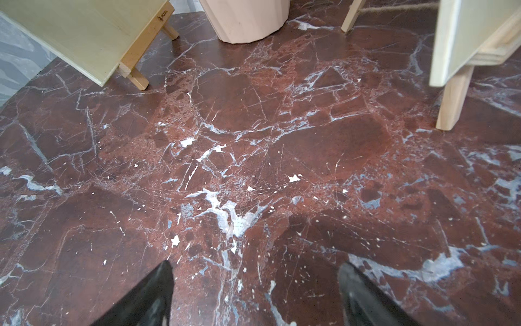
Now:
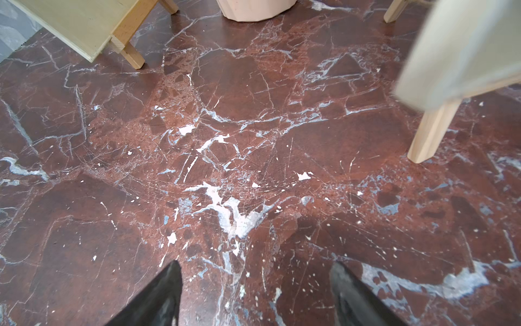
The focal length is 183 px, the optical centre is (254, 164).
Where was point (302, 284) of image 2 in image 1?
[294, 275]
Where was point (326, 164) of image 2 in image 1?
[314, 166]
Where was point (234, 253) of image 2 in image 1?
[231, 251]
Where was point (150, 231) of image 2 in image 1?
[155, 235]
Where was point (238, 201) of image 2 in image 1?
[234, 204]
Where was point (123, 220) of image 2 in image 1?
[131, 227]
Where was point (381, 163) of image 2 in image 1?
[363, 162]
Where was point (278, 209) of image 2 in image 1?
[271, 209]
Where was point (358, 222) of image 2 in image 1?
[344, 217]
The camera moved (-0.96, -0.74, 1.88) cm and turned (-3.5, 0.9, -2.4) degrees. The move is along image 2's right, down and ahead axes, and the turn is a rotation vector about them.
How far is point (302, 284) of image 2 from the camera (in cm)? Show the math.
Match in image 1: (294, 275)
Lens distortion: small, but non-square pixels can throw off triangulation
Depth ≈ 14.7 cm
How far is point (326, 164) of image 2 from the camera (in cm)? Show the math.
Match in image 1: (314, 166)
Lens distortion: small
With the camera's turn undone = (314, 166) rotated by (3.5, -0.9, 2.4) degrees = (311, 157)
Disparity in x = 311 - 326 = -15 px
Pixels from centre = 311 - 254 = 57 px
Depth = (focal length · move right - pixels from centre · move ahead) / disparity = (183 · (-0.96) - 57 · 1.88) / (-15) = (-175.68 - 107.16) / (-15) = -282.84 / (-15) = 18.9 cm
